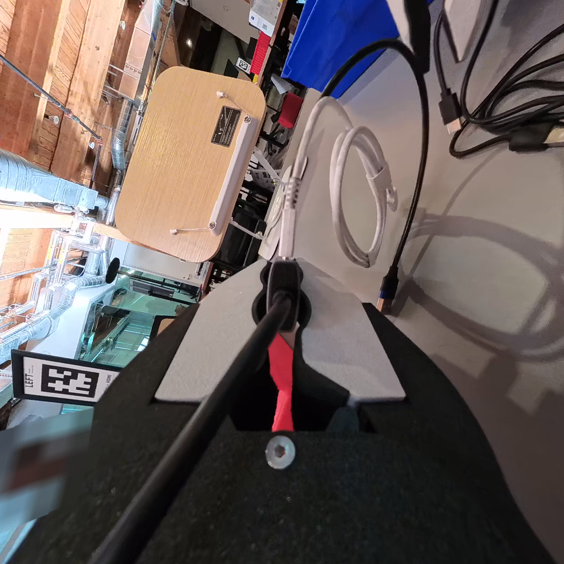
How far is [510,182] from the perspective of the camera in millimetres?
131

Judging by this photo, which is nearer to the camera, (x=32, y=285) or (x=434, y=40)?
(x=434, y=40)

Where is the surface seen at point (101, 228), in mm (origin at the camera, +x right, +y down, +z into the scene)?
(-3221, -969, 4425)

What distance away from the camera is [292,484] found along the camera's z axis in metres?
0.04

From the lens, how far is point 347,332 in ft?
0.27

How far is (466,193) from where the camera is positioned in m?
0.15

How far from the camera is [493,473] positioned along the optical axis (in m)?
0.05

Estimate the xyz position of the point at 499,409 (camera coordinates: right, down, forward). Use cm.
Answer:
(9.7, 5.7, 10.8)

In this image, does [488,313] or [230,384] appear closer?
[230,384]

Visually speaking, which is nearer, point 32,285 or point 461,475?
point 461,475

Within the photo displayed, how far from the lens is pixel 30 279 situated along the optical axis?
443.5cm

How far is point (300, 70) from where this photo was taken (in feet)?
1.24

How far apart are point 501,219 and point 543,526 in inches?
5.16

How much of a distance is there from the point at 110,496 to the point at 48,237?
609.1 centimetres

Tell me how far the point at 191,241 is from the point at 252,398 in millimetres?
432

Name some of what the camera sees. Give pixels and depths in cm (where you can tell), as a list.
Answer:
- grey counter [486, 210]: 13.9 cm
- tilted wooden board [185, 166]: 46.3 cm
- black cable [207, 422]
- white connector [286, 239]: 11.3 cm
- blue-banded plug [388, 289]: 17.7 cm
- blue bin [337, 33]: 30.5 cm

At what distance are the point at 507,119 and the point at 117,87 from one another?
662.5 centimetres

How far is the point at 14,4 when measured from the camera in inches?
110.37
